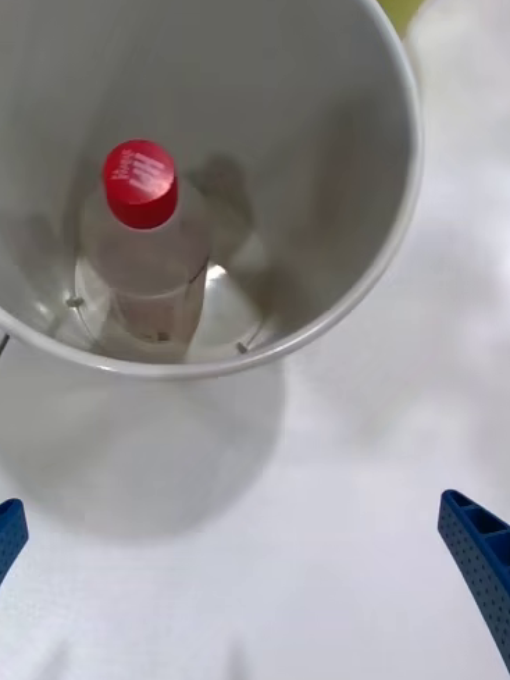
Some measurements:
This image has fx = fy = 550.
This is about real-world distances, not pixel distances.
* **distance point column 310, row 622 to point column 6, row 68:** 0.401 m
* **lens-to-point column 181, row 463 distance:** 0.411 m
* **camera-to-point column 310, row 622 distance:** 0.403 m
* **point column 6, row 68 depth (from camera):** 0.245 m
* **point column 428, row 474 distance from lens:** 0.437 m
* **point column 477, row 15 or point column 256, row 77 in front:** point column 256, row 77
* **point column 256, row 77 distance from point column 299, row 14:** 0.045 m
